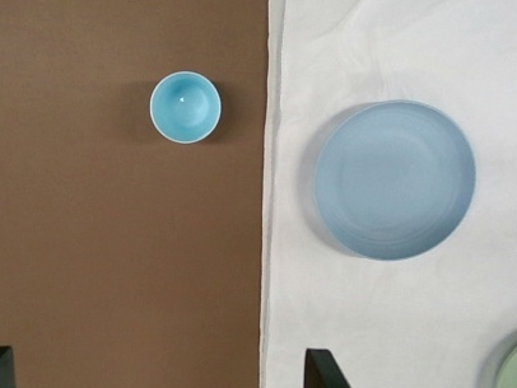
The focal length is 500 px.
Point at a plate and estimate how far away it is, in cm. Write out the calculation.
Position in the image: (394, 178)
Opposite edges: (315, 180), (474, 180)
Size in the image = 474 - 315 = 159 px
True size ≈ 19.3 cm
Distance from the camera = focal length * true size / size in the image = 500 * 19.3 / 159 = 60.7 cm
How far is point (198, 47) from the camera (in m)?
0.60
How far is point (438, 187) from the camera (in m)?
0.61
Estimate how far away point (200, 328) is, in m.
0.66
